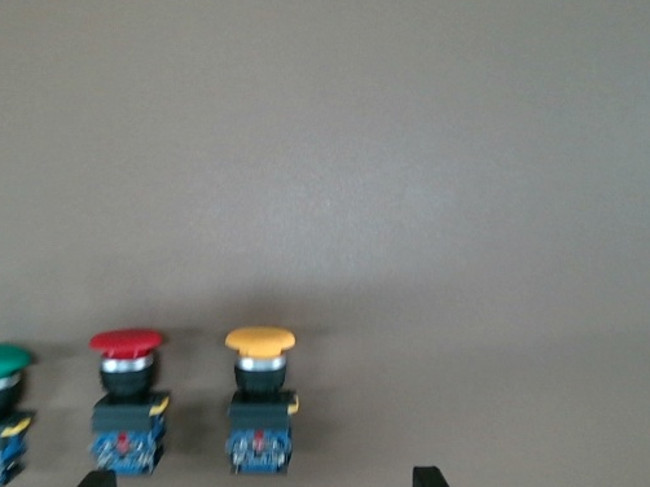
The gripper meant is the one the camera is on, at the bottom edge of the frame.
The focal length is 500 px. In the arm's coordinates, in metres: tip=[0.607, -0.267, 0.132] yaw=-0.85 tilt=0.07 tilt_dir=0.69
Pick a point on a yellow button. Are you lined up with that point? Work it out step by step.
Yellow button: pixel (259, 398)
Going straight down, the gripper lands at: (276, 390)
Gap right in the image ≈ -0.010 m
Gap up in the image ≈ -0.004 m
Image right, in the arm's axes = (cos(yaw), sin(yaw)) = (cos(-0.85), sin(-0.85)) = (0.660, -0.751)
Image up, in the arm's axes = (-sin(yaw), cos(yaw)) = (0.751, 0.660)
Move = gap right × image right + gap up × image up = -0.010 × (0.660, -0.751) + (-0.004) × (0.751, 0.660) = (-0.010, 0.005) m
Target = tip + move = (0.607, -0.267) + (-0.010, 0.005) = (0.597, -0.262) m
Distance to move = √((-0.010)² + 0.005²) = 0.011 m
Lined up (within 0.02 m)? 0.011 < 0.02, so yes
